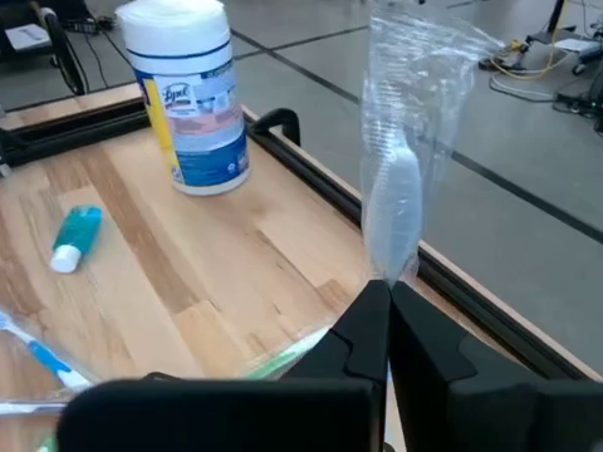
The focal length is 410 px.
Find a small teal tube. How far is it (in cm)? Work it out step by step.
Position in the image: (78, 231)
Endpoints: (60, 231), (92, 245)
Span in the image = sqrt((92 - 60)^2 + (245 - 231)^2) = 35 px
Actual span ≈ 3.9 cm
Distance = focal length * actual span / span in the image = 410 * 3.9 / 35 = 45.7 cm
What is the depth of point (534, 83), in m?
2.961
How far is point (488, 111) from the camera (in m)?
2.654
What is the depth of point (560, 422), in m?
0.036
